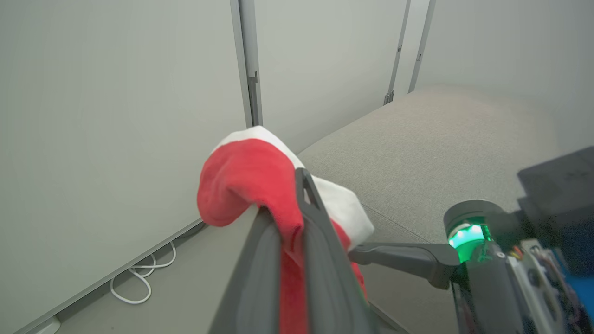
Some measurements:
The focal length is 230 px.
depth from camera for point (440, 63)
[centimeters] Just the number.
123.0
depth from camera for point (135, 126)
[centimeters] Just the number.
52.3
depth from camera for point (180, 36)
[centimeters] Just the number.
52.4
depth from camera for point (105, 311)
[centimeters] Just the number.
58.3
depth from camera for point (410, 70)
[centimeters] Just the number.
136.9
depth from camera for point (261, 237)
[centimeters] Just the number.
6.7
